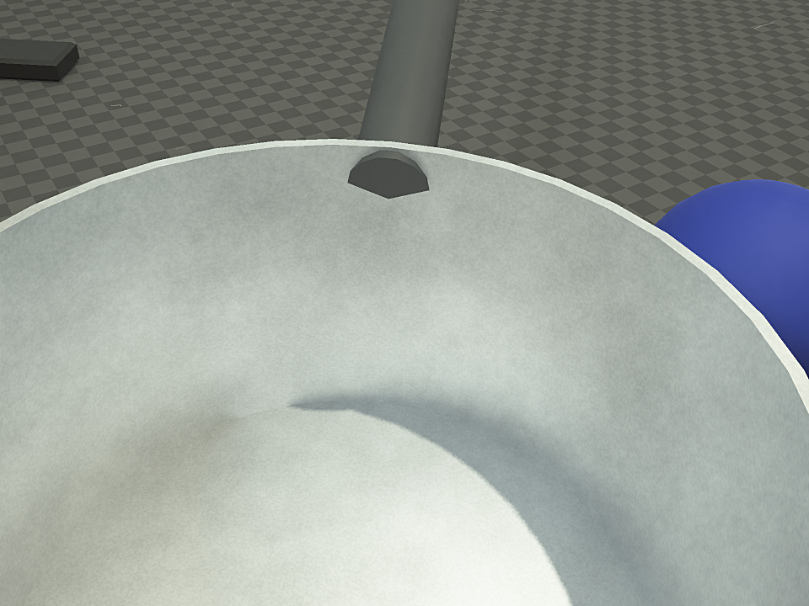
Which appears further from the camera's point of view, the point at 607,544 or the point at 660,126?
the point at 660,126

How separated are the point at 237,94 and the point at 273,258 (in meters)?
0.24

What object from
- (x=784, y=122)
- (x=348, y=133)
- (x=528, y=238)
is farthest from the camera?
(x=784, y=122)

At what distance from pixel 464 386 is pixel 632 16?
0.40 m

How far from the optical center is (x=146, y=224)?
19.3 cm

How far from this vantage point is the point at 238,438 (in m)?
0.24

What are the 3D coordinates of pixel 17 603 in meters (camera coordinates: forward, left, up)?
(0.194, 0.095, -0.074)

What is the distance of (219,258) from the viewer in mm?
210

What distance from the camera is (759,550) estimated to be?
145mm

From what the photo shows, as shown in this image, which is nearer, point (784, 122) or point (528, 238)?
point (528, 238)

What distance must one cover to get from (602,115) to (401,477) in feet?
0.88

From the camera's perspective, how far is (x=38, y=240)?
0.17 m

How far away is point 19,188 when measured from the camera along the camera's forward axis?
0.35m

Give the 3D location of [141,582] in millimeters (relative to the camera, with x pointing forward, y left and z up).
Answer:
(204, 68, -72)

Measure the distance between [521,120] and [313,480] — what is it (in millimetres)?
255

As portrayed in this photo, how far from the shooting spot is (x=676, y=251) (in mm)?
168

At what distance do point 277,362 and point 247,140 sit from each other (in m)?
0.19

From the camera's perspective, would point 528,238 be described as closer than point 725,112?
Yes

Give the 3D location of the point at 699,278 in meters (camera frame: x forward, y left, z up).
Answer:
(0.164, -0.061, 0.005)

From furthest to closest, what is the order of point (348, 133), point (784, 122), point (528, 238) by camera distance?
point (784, 122), point (348, 133), point (528, 238)

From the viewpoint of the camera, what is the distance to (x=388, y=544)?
0.21 m

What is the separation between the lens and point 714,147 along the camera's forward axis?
1.320 feet

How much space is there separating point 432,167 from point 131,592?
13.3 cm
